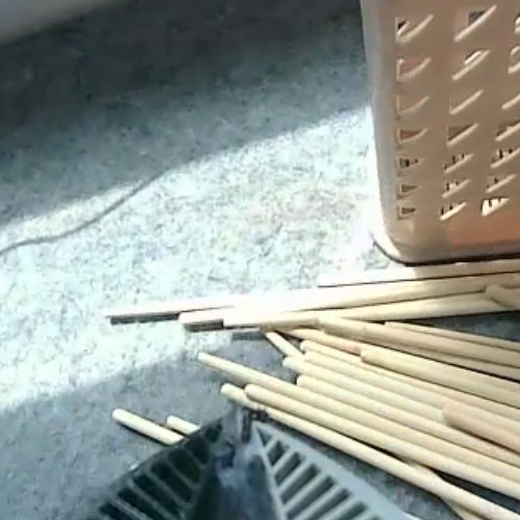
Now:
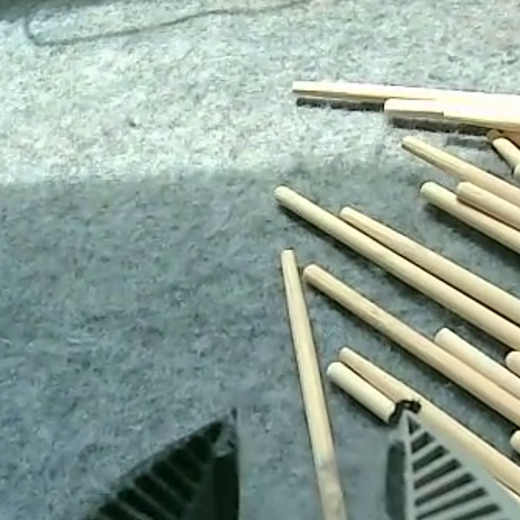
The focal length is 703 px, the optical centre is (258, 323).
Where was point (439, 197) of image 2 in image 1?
[234, 396]
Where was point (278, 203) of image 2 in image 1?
[118, 422]
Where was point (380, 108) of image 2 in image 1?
[177, 317]
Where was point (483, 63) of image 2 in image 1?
[245, 259]
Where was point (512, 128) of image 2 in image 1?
[277, 324]
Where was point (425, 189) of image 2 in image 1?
[223, 390]
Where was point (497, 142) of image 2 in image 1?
[268, 335]
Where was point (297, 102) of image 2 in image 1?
[111, 322]
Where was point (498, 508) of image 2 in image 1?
on the gripper
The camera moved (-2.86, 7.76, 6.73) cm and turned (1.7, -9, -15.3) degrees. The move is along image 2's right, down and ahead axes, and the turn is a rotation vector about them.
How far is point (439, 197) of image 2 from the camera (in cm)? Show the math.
Match in image 1: (234, 396)
Lens distortion: small
Without the rotation = (234, 396) rotated by (-1.7, 9, 15.3) degrees = (322, 423)
Parallax in y = 423 - 197 = 226 px
Pixels from centre = 423 - 323 = 100 px
Depth = (focal length · move down - pixels from centre · move ahead) / parallax = (703 · 7.76 - 100 · 6.73) / 226 = (5455.28 - 673) / 226 = 4782.28 / 226 = 21.2 cm
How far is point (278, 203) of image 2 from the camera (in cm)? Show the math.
Match in image 1: (118, 422)
Lens distortion: small
Without the rotation = (118, 422) rotated by (-1.7, 9, 15.3) degrees = (205, 416)
Parallax in y = 416 - 203 = 213 px
Pixels from centre = 416 - 323 = 93 px
Depth = (focal length · move down - pixels from centre · move ahead) / parallax = (703 · 7.76 - 93 · 6.73) / 213 = (5455.28 - 625.89) / 213 = 4829.39 / 213 = 22.7 cm
